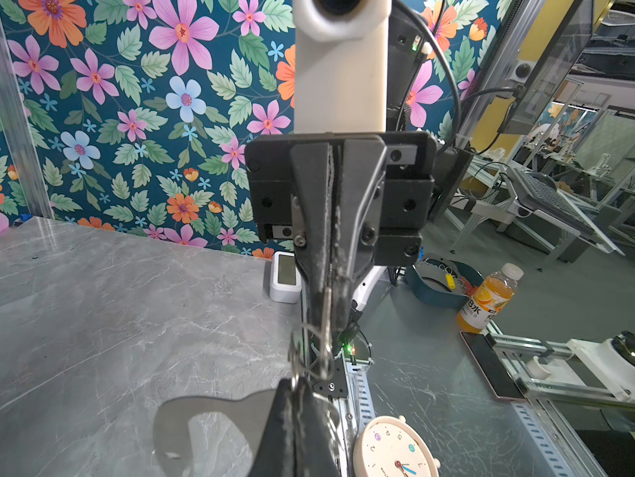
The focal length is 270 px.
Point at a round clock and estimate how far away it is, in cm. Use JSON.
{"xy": [391, 452], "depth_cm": 42.4}
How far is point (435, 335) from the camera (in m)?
0.692
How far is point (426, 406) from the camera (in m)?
0.530
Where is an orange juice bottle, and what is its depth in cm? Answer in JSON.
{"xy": [497, 289], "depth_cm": 65.1}
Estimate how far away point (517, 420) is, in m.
0.557
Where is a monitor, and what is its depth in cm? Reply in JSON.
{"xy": [571, 37], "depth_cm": 46.2}
